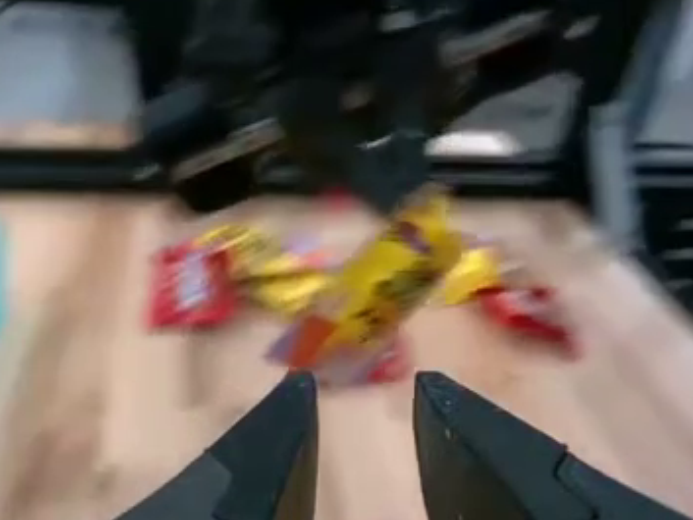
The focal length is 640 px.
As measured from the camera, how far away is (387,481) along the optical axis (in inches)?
14.12

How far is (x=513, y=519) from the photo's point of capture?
2.60 inches

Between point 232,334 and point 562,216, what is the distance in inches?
15.40

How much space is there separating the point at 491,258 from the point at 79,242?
0.353 meters

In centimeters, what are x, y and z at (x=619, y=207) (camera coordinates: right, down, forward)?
(26.4, -5.1, 63.5)

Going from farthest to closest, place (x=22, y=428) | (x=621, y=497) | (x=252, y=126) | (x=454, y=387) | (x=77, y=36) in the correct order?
1. (x=77, y=36)
2. (x=22, y=428)
3. (x=252, y=126)
4. (x=454, y=387)
5. (x=621, y=497)

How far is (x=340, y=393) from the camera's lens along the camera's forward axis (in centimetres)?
41.4

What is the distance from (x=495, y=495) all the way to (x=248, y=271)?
423 millimetres

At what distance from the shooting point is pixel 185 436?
366mm

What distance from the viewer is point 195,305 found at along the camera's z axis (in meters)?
0.451

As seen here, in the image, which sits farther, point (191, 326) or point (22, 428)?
point (191, 326)

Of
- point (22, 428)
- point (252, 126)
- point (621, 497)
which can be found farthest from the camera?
point (22, 428)

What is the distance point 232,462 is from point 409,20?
222 millimetres

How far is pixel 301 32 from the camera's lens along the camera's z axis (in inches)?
10.13

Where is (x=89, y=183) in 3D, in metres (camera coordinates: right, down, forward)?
(-0.244, -0.072, 0.591)

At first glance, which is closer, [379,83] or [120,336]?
[379,83]

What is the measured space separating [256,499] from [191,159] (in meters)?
0.227

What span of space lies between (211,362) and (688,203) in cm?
58.6

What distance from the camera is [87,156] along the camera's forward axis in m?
0.627

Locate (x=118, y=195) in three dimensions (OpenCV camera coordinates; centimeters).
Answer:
(-21.9, -6.2, 60.0)

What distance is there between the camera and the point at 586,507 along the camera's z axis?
0.062 m

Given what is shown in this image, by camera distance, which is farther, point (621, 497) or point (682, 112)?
point (682, 112)

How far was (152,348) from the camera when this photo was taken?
425mm
